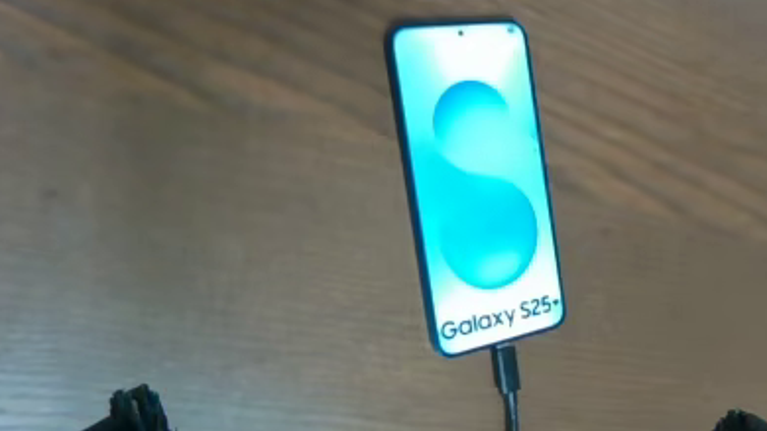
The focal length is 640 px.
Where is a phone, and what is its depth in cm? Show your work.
Location: (459, 61)
Edge pixels: (453, 22), (499, 341)
Size in pixels = √((499 − 453)² + (341 − 22)²) = 322 px
Actual size ≈ 15.6 cm
Distance = focal length × actual size / size in pixels = 640 × 15.6 / 322 = 31.0 cm
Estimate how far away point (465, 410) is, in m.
0.318
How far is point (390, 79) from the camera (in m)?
0.299
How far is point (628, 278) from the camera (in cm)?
36.5
